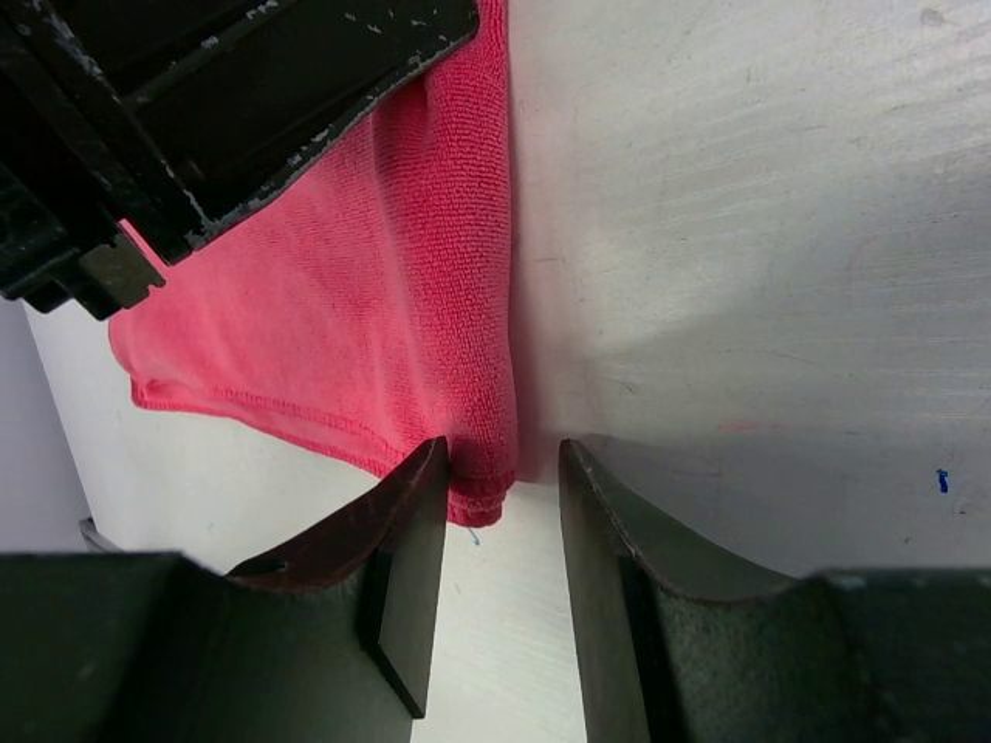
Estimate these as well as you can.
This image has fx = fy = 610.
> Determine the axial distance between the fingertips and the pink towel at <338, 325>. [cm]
6.2
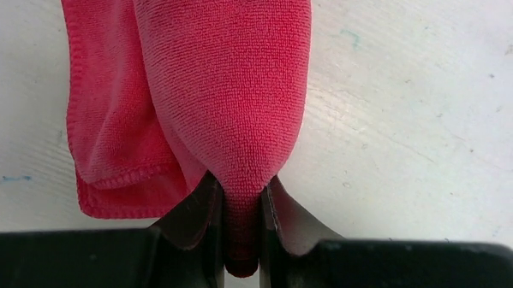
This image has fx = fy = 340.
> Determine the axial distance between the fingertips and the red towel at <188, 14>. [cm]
3.2
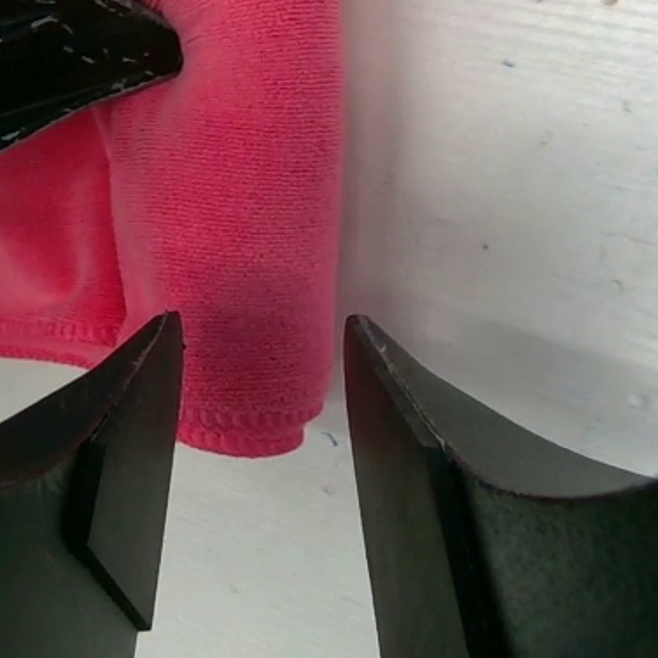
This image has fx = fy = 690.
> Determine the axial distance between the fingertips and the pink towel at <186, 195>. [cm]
4.0
